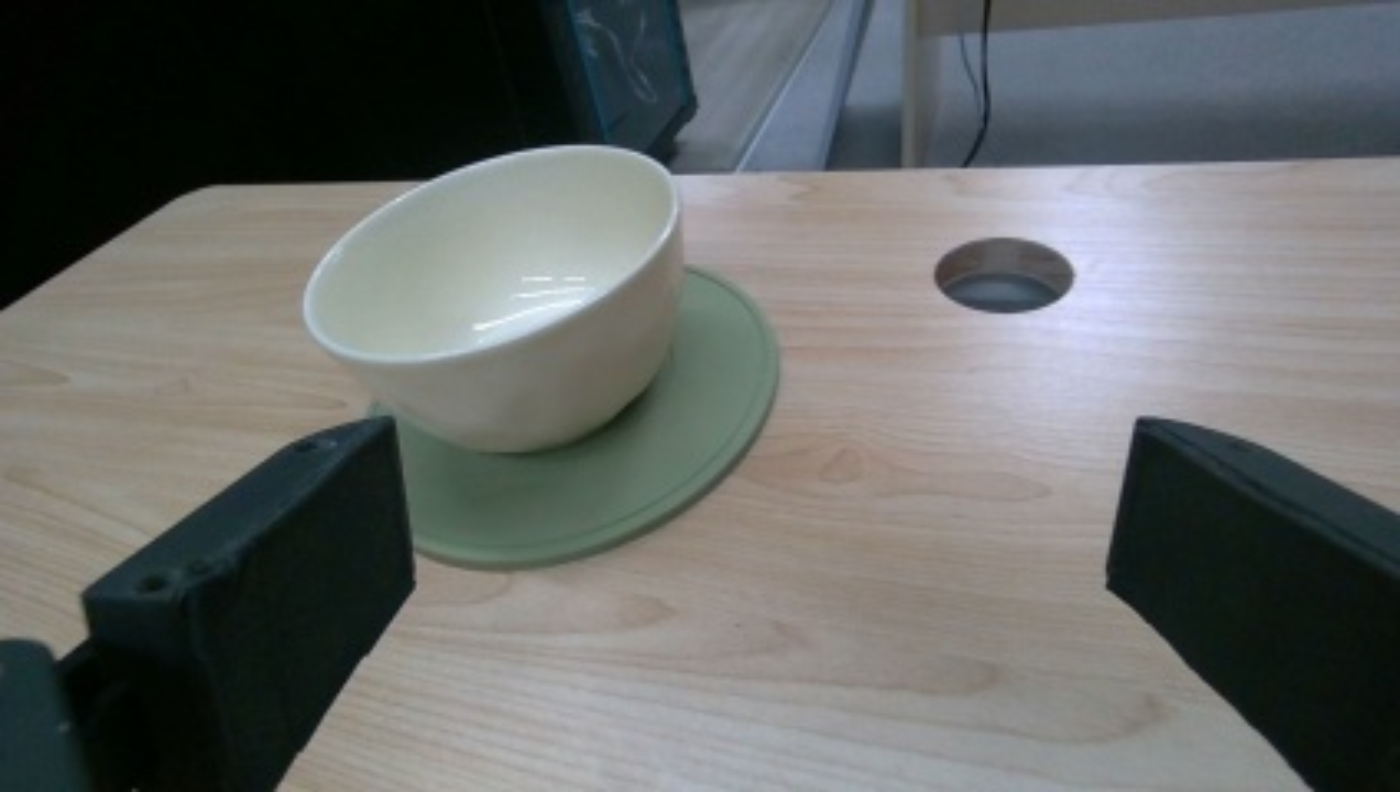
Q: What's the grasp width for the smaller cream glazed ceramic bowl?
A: roughly 0.114 metres
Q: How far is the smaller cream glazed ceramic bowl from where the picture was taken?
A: roughly 0.283 metres
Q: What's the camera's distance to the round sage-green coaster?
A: roughly 0.226 metres
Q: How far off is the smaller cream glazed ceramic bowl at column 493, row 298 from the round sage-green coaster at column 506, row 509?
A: roughly 0.096 metres
